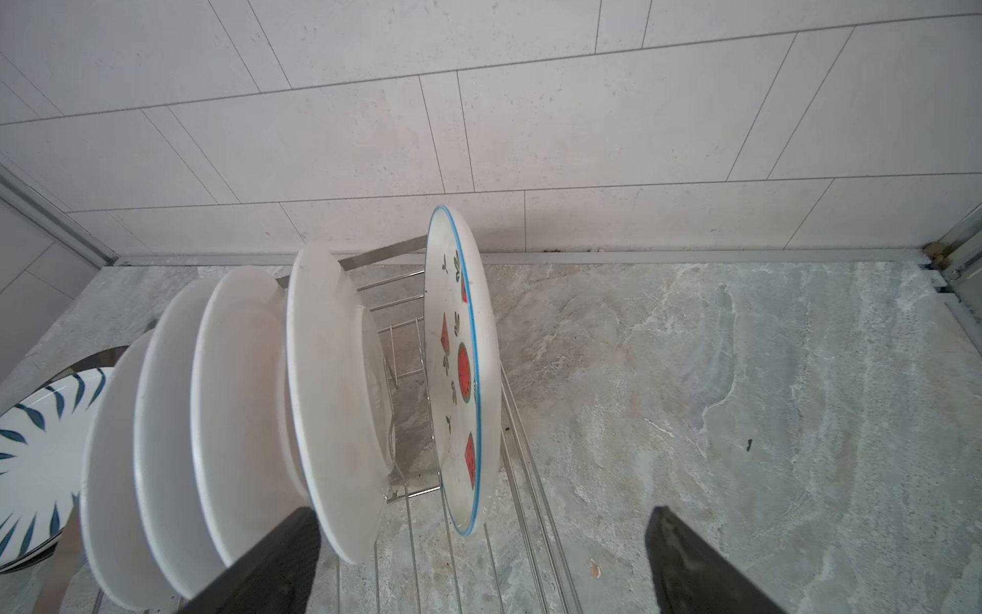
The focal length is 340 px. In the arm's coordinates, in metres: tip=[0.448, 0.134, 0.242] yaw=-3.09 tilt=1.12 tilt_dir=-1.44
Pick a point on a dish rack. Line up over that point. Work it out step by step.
Dish rack: pixel (513, 557)
Where the gripper would land: (515, 579)
Gap right in the image: about 0.000 m
Gap up in the image: about 0.014 m
Image right, in the arm's axes = (cos(yaw), sin(yaw)) = (cos(-3.09), sin(-3.09)) = (-0.999, -0.052)
Image up, in the arm's axes = (-sin(yaw), cos(yaw)) = (0.052, -0.999)
Move = gap right * image right + gap up * image up = 0.000 * (-0.999, -0.052) + 0.014 * (0.052, -0.999) = (0.001, -0.014) m
Goal = tip + move = (0.448, 0.134) + (0.001, -0.014) = (0.449, 0.120) m
Length of the move = sqrt(0.001^2 + (-0.014)^2) = 0.014 m
Lined up before moving (within 0.02 m)? 0.014 < 0.02, so yes
